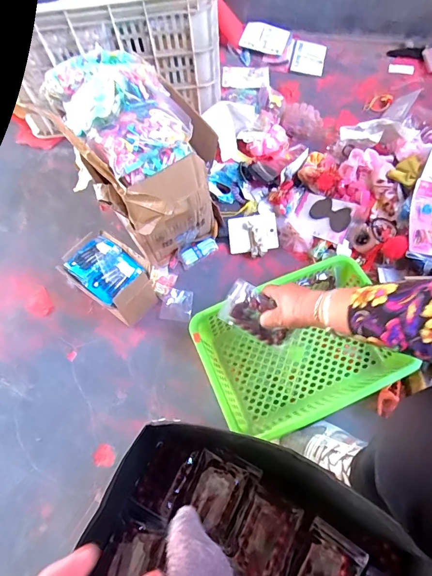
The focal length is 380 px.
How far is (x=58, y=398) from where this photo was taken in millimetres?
689

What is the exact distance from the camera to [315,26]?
113.5cm

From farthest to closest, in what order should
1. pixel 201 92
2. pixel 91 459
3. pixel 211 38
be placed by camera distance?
pixel 201 92 → pixel 211 38 → pixel 91 459

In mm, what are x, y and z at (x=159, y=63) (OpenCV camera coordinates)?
(-127, -501, 850)

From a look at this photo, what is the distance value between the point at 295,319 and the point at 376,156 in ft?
1.564

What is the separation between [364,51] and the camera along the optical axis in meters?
1.104

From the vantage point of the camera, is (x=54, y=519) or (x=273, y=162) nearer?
(x=54, y=519)

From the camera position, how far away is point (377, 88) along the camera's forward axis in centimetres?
102.7

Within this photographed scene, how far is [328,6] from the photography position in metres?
1.082

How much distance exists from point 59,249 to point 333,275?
58.4 centimetres

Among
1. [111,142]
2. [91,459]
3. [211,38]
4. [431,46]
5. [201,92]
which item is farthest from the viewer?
[431,46]

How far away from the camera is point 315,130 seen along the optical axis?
92.6 centimetres

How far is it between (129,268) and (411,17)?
1.060m

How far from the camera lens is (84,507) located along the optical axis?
0.608 metres

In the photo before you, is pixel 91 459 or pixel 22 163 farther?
pixel 22 163

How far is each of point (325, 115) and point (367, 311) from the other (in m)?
0.787

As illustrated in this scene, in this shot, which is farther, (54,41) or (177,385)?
(54,41)

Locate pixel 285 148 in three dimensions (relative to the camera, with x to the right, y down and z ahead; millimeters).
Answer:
(166, -335, 917)

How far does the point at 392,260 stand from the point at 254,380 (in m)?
0.362

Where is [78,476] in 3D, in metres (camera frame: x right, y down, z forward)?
(-0.229, 0.313, 0.632)

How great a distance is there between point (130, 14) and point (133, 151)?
400 millimetres

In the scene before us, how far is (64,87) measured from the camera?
0.590 meters

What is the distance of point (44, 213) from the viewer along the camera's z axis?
88.7 centimetres
